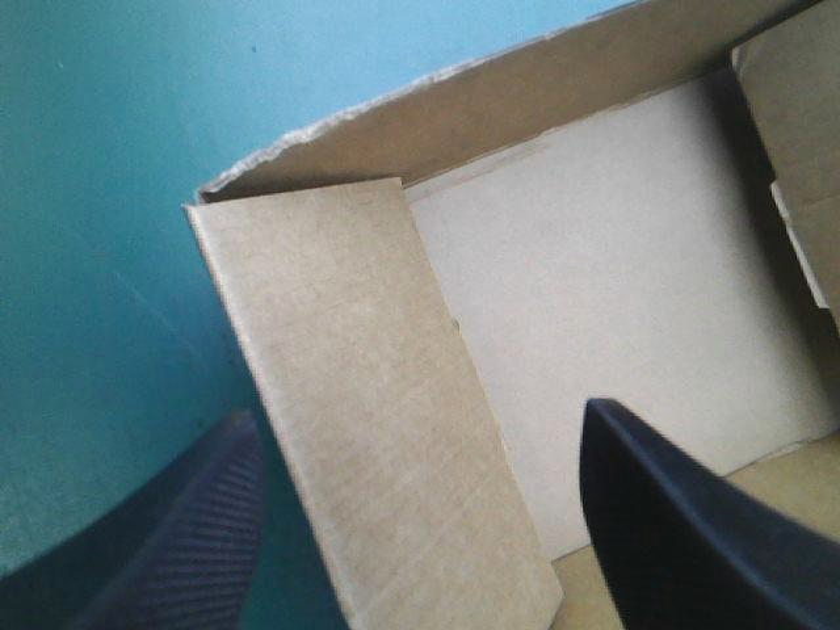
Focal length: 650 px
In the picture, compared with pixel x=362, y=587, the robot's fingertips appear higher.
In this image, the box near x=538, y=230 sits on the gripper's right.
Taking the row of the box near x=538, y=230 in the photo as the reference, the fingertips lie below it.
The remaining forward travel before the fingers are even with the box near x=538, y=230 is 182 millimeters.
